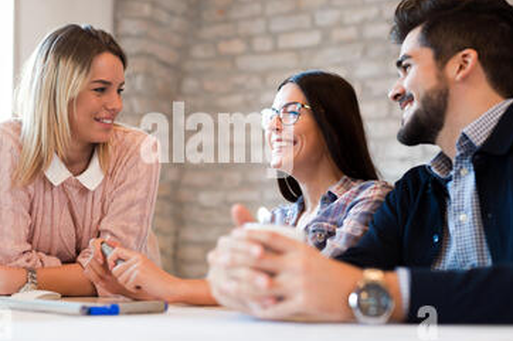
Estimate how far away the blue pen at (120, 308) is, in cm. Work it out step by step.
Edge pixels: (84, 309), (168, 306)
Physical span across the line of sight ≈ 12.3 cm
Apparent span = √((168 − 84)² + (309 − 306)²) = 84 px
Focal length ≈ 720 px
Distance = focal length × physical span / apparent span = 720 × 12.3 / 84 = 105.4 cm
